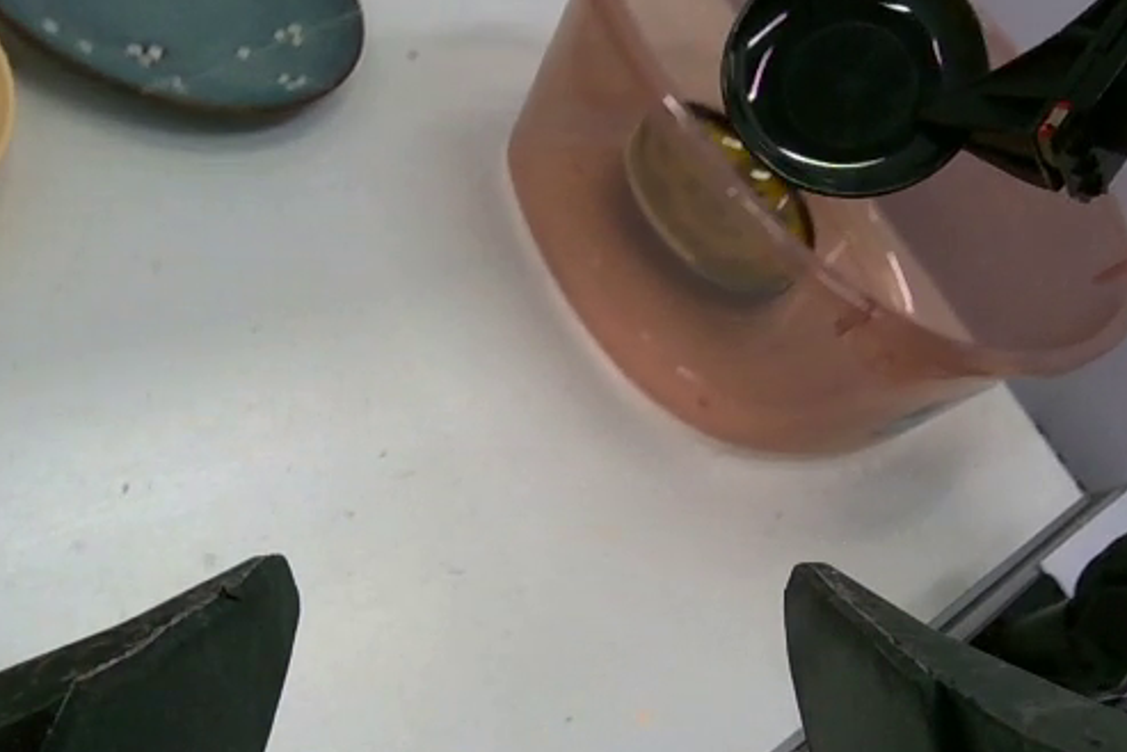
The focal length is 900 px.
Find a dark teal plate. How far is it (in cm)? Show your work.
Pixel: (202, 14)
Edges: (1, 18), (362, 18)
Span in pixels = 362 − 1 = 361 px
Actual span ≈ 19.3 cm
Distance = focal length × actual span ÷ span in pixels = 900 × 19.3 ÷ 361 = 48.1 cm
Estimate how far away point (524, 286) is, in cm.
53.2
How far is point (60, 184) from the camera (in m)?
0.42
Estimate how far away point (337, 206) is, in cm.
49.1
